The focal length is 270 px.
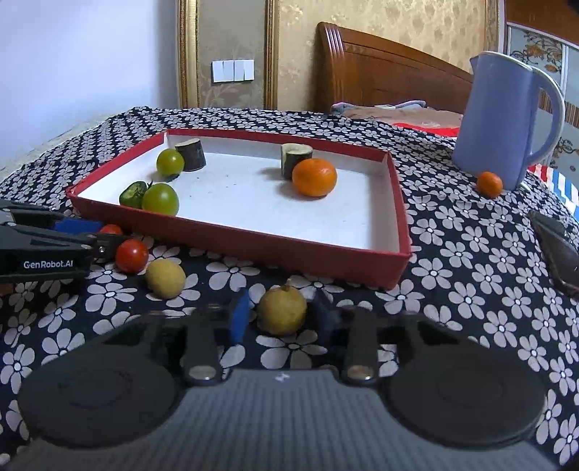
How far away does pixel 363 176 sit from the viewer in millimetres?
313

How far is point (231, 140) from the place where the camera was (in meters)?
0.345

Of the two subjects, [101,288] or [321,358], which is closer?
[321,358]

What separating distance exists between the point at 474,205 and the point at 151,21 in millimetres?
1190

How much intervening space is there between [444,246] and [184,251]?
228 mm

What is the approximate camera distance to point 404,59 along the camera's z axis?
1.222 meters

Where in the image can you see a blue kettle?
[503,120]

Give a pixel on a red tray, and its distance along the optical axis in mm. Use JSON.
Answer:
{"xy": [235, 242], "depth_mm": 187}

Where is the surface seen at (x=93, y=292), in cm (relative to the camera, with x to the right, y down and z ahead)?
(-13.0, 4.3, 15.1)

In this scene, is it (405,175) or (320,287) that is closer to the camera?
(320,287)

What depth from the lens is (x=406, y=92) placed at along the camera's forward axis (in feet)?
4.280

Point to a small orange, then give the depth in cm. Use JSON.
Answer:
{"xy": [489, 184], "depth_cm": 30.2}

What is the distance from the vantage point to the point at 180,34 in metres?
0.757

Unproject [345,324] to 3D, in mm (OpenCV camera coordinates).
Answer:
(22, 32, 87)

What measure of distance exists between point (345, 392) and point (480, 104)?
1.652 feet

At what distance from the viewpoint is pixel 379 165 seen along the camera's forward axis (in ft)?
1.009

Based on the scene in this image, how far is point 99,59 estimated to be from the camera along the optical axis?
0.707 meters

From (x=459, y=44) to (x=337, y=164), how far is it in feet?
7.318

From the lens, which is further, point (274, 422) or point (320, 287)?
point (320, 287)

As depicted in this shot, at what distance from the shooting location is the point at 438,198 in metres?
0.279

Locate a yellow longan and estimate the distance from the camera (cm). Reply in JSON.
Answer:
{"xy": [165, 278], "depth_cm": 15.9}
